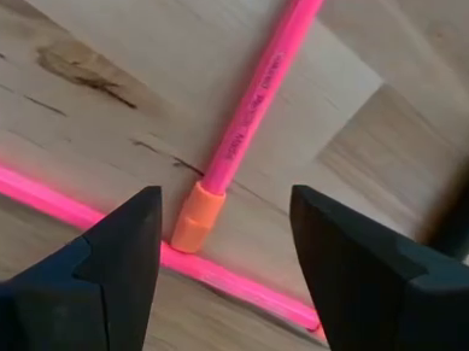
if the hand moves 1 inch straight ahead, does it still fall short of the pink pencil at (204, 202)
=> No
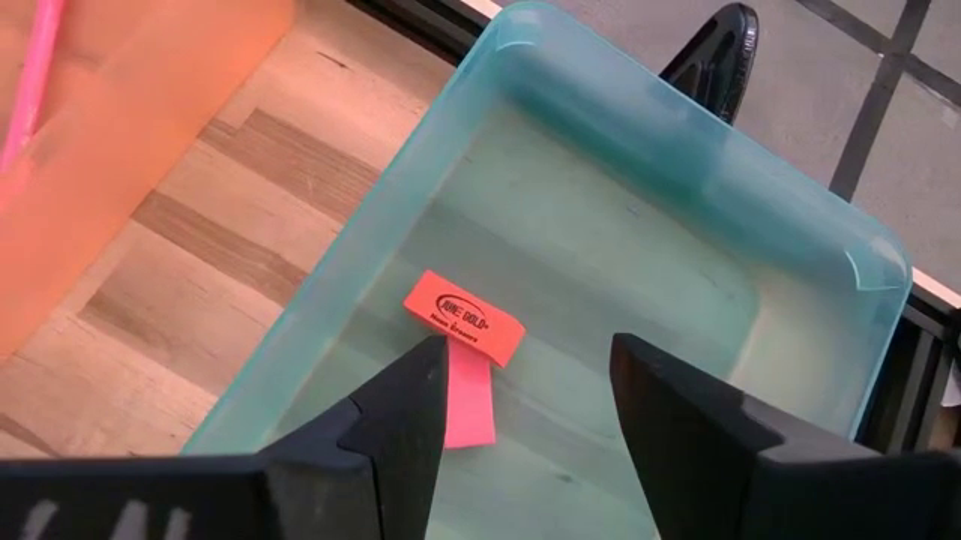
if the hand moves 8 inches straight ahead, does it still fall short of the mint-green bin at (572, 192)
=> No
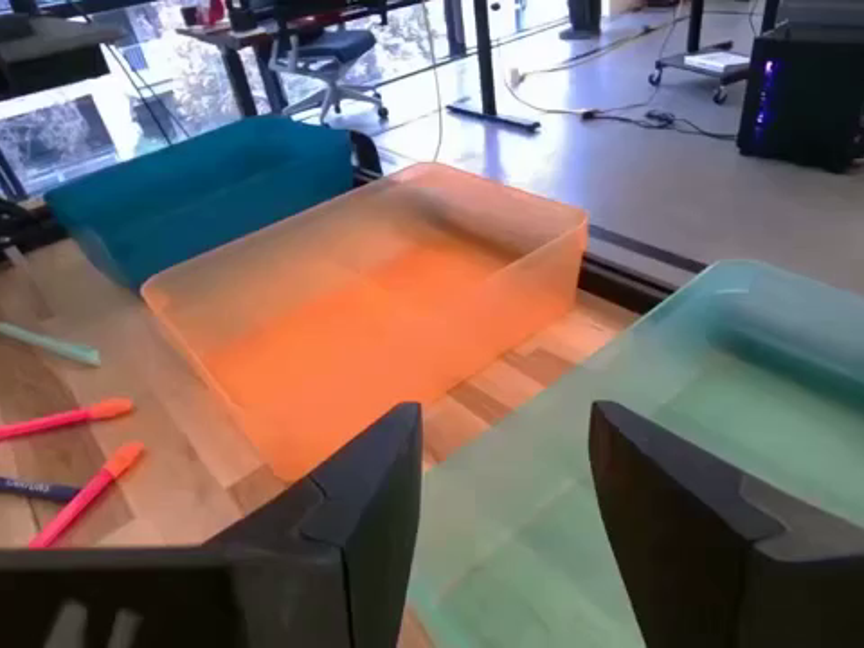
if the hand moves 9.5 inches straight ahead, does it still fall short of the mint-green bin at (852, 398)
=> No
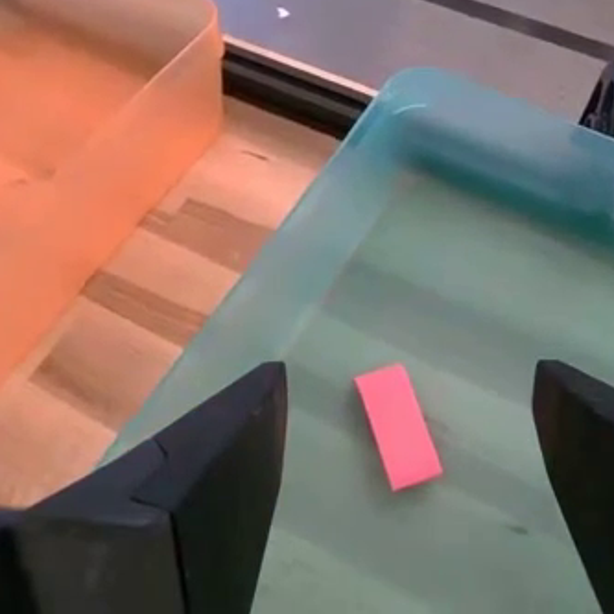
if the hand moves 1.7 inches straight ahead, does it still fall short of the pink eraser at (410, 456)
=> Yes
